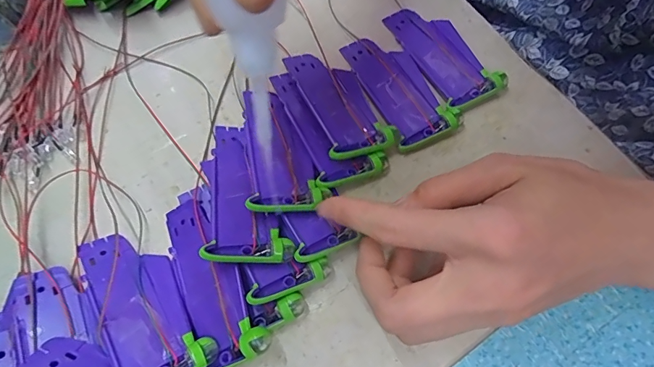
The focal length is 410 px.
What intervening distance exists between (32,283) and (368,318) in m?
0.167

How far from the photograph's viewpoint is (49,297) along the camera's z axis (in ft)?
0.676

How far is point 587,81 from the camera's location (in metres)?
0.348

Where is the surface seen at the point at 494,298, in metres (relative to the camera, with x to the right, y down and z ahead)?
(0.067, 0.046, 0.159)

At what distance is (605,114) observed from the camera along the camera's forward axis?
1.181ft

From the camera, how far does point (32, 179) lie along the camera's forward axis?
0.245 metres

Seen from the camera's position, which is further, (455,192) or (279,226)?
(279,226)

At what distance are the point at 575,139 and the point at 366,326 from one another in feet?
0.559

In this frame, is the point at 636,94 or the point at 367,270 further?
the point at 636,94

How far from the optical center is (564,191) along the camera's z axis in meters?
0.165

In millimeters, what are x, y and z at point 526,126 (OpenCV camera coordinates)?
(126, -36, 249)

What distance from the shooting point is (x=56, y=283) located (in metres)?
0.211

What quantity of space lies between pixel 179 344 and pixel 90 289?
0.054 metres

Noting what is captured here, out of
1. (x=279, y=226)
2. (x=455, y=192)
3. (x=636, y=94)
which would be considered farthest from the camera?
(x=636, y=94)

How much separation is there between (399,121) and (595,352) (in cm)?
16.0

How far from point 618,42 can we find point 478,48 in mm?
106

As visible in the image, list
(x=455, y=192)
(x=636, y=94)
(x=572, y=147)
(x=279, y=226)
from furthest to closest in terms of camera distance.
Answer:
(x=636, y=94) > (x=572, y=147) > (x=279, y=226) > (x=455, y=192)

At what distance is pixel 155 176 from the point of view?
246mm

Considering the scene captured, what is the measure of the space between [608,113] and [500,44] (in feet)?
0.537

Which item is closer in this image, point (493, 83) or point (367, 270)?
point (367, 270)

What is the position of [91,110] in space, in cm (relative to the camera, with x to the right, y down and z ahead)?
(-14.6, -4.5, 26.3)

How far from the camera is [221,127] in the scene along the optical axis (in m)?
0.252

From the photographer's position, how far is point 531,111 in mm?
254
